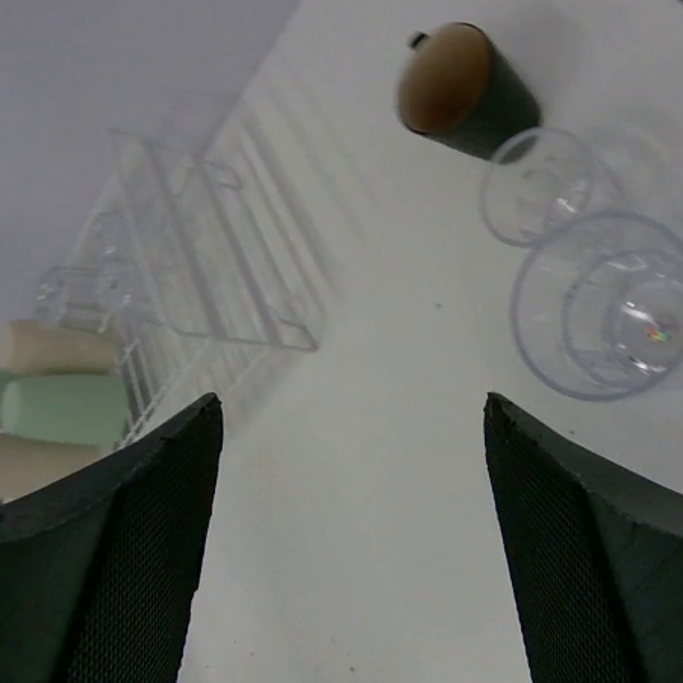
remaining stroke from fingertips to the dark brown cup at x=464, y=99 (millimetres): 241
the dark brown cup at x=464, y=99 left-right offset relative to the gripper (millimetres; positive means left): -65
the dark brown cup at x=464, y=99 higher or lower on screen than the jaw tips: higher
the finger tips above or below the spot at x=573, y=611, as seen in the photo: above
